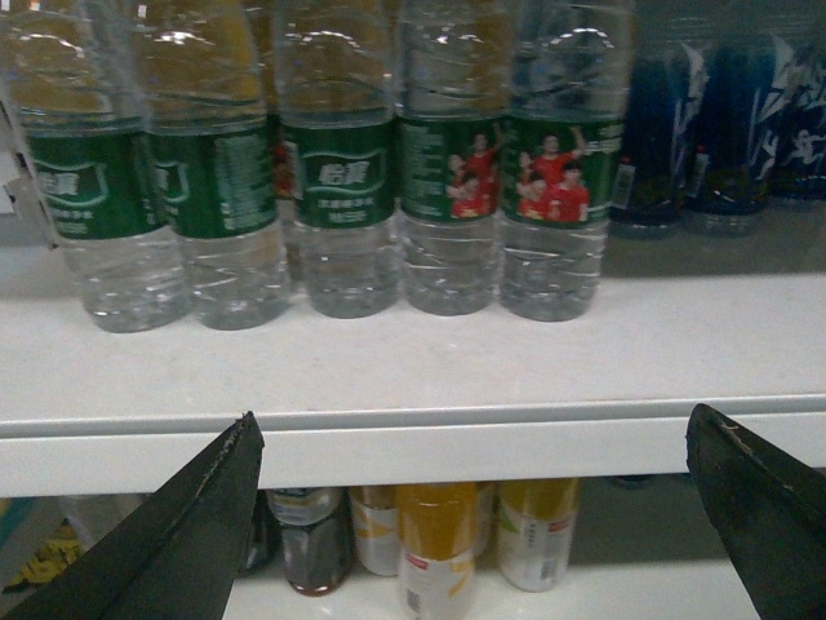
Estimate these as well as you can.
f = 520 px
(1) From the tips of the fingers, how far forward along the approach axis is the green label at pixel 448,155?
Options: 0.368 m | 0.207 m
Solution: 0.207 m
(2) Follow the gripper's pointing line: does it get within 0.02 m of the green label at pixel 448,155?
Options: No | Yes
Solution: Yes
